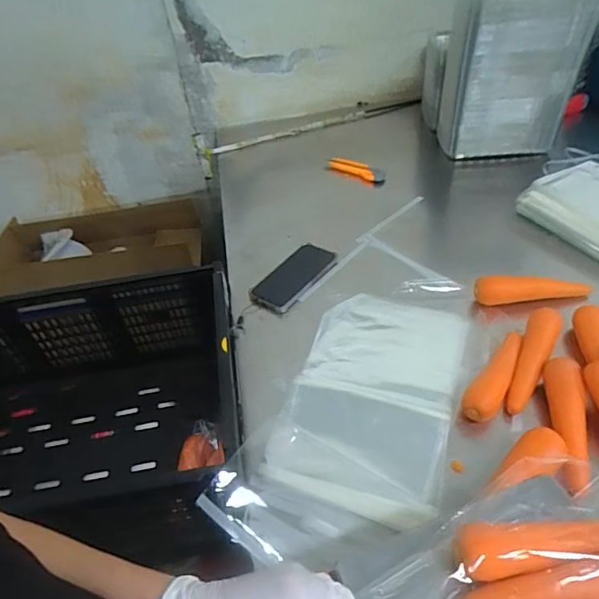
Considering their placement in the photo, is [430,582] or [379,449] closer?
[430,582]

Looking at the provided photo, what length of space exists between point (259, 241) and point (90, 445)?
1.583 ft

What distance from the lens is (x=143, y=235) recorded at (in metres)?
1.47

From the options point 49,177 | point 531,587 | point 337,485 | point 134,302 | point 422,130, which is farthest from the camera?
point 49,177

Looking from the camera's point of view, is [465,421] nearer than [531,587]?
No

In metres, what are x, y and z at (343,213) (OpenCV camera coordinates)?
(0.092, -0.179, 0.988)

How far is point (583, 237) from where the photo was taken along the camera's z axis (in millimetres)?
815

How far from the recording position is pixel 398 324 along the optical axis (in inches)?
28.56

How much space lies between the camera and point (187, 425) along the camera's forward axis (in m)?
0.84

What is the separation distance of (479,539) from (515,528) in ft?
0.10

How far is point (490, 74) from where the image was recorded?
3.063 feet

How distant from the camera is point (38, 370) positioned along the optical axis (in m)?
0.91

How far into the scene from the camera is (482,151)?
1.06 metres

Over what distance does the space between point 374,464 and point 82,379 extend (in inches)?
24.90

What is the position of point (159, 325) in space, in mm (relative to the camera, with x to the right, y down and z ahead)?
(-262, 49, 886)

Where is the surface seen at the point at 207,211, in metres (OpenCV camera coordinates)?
(-0.283, -0.270, 1.463)

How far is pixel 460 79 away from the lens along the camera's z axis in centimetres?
96.1

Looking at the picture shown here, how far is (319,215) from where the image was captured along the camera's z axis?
3.263 ft

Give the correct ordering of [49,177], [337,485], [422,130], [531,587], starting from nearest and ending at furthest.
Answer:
[531,587] < [337,485] < [422,130] < [49,177]

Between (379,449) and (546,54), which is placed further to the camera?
(546,54)

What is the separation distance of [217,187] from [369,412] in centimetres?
102.7

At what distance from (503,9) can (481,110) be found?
19.2 centimetres

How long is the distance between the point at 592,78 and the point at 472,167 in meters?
0.41
